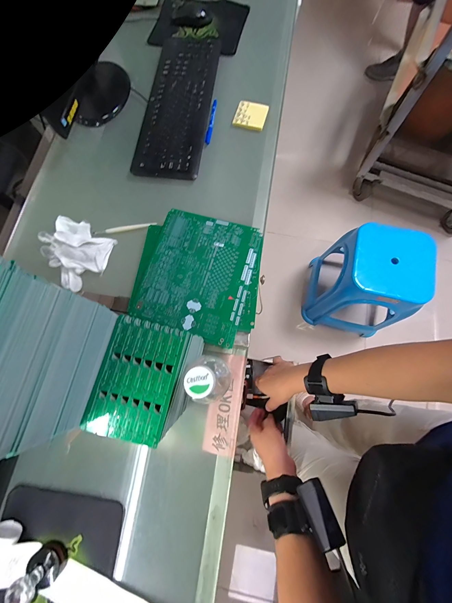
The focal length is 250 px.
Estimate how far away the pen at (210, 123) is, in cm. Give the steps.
Edge pixels: (216, 99), (206, 145)
Physical span parallel to the image plane ~ 12.0 cm
Span in the image = sqrt((216 - 206)**2 + (145 - 99)**2) = 47 px
Distance from the camera = focal length * physical span / span in the image = 250 * 12.0 / 47 = 63.8 cm
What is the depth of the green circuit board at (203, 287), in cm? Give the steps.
Edge pixels: (139, 262), (257, 293)
Physical span parallel to the image plane ~ 24.9 cm
Span in the image = sqrt((257 - 139)**2 + (293 - 262)**2) = 122 px
Distance from the camera = focal length * physical span / span in the image = 250 * 24.9 / 122 = 51.0 cm
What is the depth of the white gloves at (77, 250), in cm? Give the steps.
Edge pixels: (56, 218), (103, 272)
Physical span parallel to the image plane ~ 15.4 cm
Span in the image = sqrt((103 - 56)**2 + (272 - 218)**2) = 72 px
Distance from the camera = focal length * physical span / span in the image = 250 * 15.4 / 72 = 53.5 cm
